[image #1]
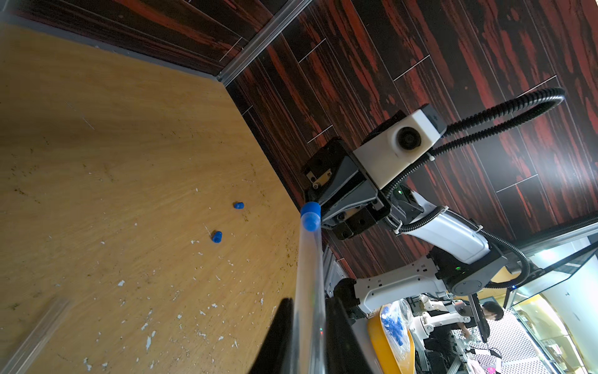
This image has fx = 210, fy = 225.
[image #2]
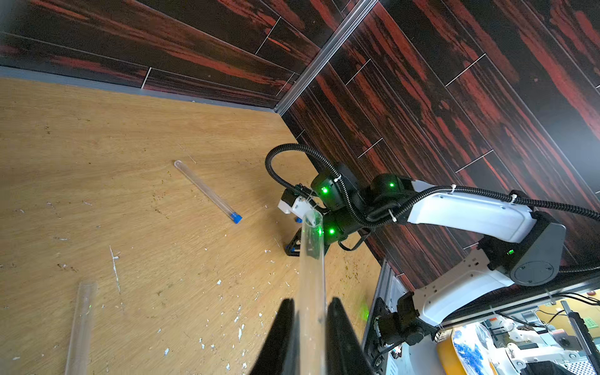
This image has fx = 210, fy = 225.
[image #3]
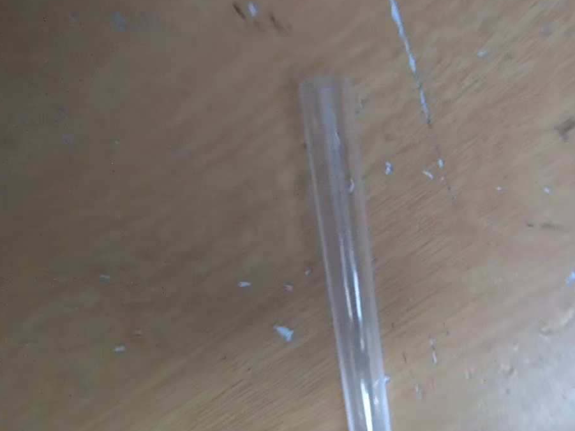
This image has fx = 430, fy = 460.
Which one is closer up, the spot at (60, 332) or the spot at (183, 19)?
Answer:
spot at (183, 19)
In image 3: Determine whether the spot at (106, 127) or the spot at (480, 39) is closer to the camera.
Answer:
spot at (480, 39)
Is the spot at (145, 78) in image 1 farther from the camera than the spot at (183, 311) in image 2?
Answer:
yep
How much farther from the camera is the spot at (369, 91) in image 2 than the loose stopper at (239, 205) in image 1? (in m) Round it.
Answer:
0.20
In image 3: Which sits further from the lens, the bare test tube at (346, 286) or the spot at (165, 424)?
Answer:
spot at (165, 424)
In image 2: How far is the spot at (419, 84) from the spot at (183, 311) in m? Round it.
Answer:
0.80
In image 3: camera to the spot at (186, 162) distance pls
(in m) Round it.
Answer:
0.15
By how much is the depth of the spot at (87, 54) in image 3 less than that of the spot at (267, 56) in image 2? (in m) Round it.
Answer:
0.44
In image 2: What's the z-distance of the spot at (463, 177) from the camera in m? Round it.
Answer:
0.67
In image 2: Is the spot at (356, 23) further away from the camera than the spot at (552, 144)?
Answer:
yep
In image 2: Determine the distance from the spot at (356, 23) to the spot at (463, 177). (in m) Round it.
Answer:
0.58
